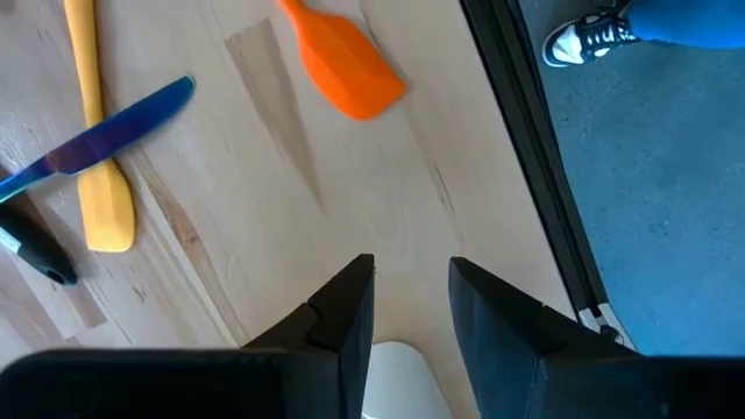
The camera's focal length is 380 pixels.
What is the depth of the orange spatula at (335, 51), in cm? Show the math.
Physical size ≈ 3.9 cm
Edges: (308, 74), (361, 31)
Size in pixels = √((361 − 308)² + (74 − 31)²) = 68 px
Distance = focal length × physical size / size in pixels = 380 × 3.9 / 68 = 21.8 cm
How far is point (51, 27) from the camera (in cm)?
23.5
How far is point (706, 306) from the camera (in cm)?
103.7
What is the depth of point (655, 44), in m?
0.890
